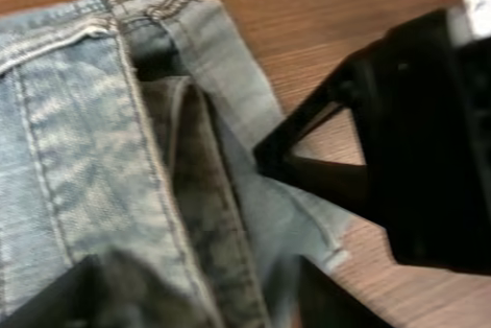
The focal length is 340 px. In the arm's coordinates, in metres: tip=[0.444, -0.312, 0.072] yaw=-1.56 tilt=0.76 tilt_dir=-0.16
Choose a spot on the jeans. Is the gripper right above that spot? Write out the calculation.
Jeans: pixel (69, 121)
Spot straight below the gripper: (194, 271)
Gap right in the image ≈ -0.043 m
Gap up in the image ≈ 0.046 m
Image right, in the arm's axes = (cos(yaw), sin(yaw)) = (cos(-1.56), sin(-1.56)) = (0.011, -1.000)
Image up, in the arm's axes = (-sin(yaw), cos(yaw)) = (1.000, 0.011)
Move = gap right × image right + gap up × image up = -0.043 × (0.011, -1.000) + 0.046 × (1.000, 0.011) = (0.046, 0.044) m
Goal = tip + move = (0.444, -0.312) + (0.046, 0.044) = (0.490, -0.268) m
Length of the move = √(0.046² + 0.044²) = 0.064 m
Lined up (within 0.02 m)? 0.064 ≥ 0.02, so no
